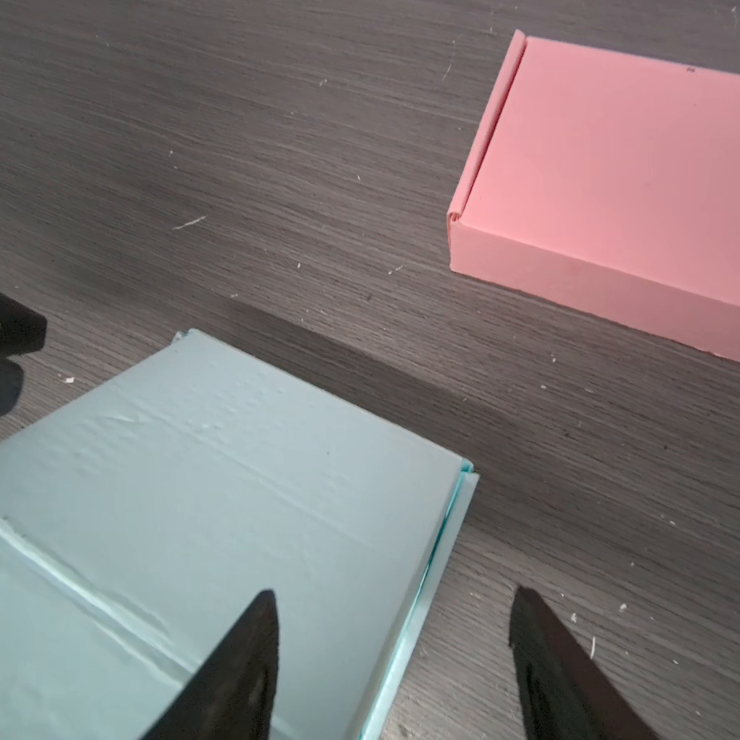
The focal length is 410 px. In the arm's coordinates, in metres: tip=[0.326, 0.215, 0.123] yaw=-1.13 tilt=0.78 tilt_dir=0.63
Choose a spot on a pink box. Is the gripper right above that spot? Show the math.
Pink box: pixel (656, 193)
Going straight down, the gripper lands at: (427, 582)
Gap right in the picture ≈ 0.098 m
Gap up in the picture ≈ 0.143 m
Picture right, in the arm's axes = (cos(yaw), sin(yaw)) = (cos(-1.13), sin(-1.13)) = (0.427, -0.904)
Picture up, in the arm's axes = (-sin(yaw), cos(yaw)) = (0.904, 0.427)
Move = gap right · picture right + gap up · picture up = 0.098 · (0.427, -0.904) + 0.143 · (0.904, 0.427) = (0.171, -0.028) m
New position = tip + move = (0.326, 0.215) + (0.171, -0.028) = (0.497, 0.187) m
Distance to move = √(0.171² + (-0.028)²) = 0.173 m
Lined up (within 0.02 m)? 0.173 ≥ 0.02, so no
